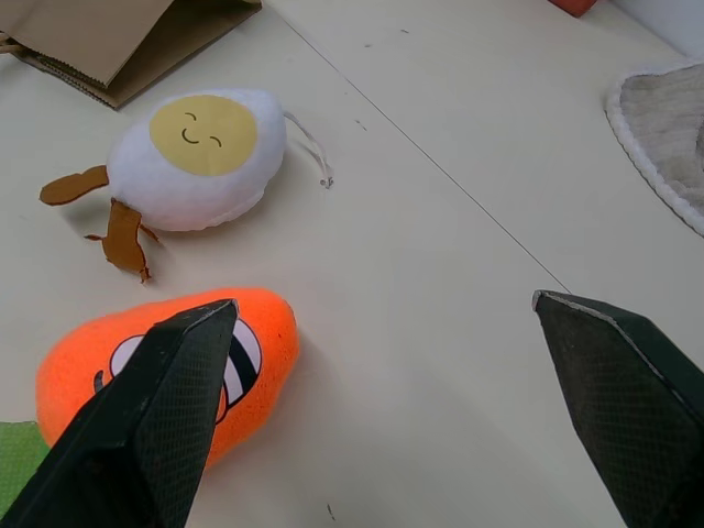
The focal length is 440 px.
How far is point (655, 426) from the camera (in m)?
0.063
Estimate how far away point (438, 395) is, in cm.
21.3
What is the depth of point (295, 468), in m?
0.182
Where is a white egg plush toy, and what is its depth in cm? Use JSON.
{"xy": [194, 164], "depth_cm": 20.1}
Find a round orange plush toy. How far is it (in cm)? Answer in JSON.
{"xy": [94, 352], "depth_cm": 14.5}
